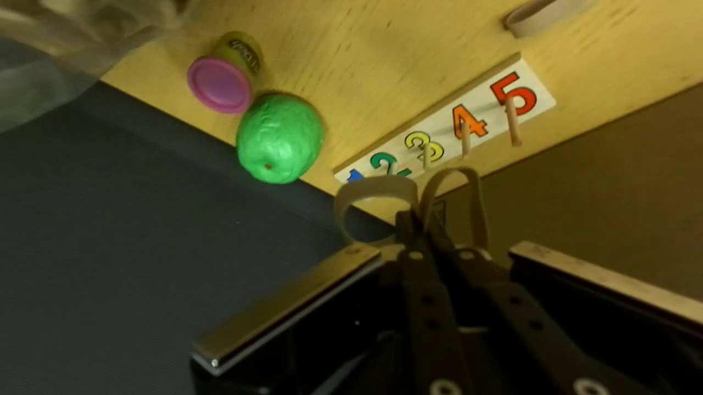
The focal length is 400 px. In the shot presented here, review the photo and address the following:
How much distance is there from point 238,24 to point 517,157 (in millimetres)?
269

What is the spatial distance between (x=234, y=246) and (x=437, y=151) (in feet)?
0.777

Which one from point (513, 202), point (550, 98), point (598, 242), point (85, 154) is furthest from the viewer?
point (85, 154)

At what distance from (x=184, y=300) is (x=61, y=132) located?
21.5 centimetres

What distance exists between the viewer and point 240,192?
0.464 metres

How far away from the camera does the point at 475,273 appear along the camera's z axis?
0.375 feet

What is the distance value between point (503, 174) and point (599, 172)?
0.279ft

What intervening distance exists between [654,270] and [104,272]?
0.432 metres

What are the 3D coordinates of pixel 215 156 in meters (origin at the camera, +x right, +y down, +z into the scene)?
(-0.151, -0.046, 0.449)

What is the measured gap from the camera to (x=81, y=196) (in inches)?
15.66

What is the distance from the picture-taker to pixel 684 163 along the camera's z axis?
0.263 meters

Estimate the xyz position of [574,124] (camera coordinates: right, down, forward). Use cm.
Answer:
(18.3, -6.1, 33.1)

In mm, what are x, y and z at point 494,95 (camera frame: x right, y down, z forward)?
(112, -80, 316)

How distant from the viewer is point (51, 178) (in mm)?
393

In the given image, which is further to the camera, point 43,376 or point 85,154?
point 85,154

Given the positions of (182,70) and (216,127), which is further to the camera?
(216,127)

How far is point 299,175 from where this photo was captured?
36.0cm

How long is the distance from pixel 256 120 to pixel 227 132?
10.3 centimetres

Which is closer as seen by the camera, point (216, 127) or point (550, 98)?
point (550, 98)

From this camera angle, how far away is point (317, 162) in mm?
430

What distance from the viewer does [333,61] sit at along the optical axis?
33.6 cm

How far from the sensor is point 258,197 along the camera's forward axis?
469mm

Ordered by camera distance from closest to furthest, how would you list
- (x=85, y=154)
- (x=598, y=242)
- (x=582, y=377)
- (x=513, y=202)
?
(x=582, y=377), (x=598, y=242), (x=513, y=202), (x=85, y=154)
